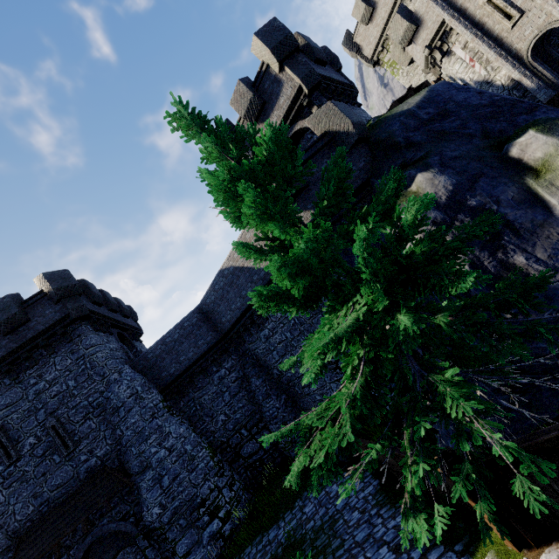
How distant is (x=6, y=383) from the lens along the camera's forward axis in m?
14.9

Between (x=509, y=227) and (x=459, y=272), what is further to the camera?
(x=509, y=227)

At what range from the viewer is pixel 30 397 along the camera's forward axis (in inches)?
584

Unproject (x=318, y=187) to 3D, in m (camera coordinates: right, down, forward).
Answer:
(1.51, -3.59, 10.88)

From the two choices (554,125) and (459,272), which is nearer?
(459,272)

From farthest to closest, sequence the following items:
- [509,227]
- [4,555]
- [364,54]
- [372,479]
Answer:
[364,54]
[4,555]
[372,479]
[509,227]

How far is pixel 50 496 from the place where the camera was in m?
13.7

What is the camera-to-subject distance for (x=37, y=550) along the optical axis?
12.5 metres

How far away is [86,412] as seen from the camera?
14977 millimetres

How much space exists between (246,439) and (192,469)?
3896 millimetres

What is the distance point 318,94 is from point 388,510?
53.0 ft

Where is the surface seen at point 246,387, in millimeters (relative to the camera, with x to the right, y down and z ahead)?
(-2065, 6802, 17625)

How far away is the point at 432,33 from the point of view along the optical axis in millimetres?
19141

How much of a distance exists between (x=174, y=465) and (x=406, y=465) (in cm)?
1403

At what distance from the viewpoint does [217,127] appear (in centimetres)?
679

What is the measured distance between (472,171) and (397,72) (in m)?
25.3

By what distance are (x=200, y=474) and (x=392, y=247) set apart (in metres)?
15.4

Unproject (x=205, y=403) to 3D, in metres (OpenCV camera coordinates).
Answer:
(-4.67, 7.88, 17.69)

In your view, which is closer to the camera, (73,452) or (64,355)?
(73,452)

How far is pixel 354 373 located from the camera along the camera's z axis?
16.9ft

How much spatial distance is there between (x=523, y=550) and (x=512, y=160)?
8.93 metres

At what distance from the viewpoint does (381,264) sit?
4102 millimetres

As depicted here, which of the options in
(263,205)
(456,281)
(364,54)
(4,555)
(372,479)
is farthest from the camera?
(364,54)
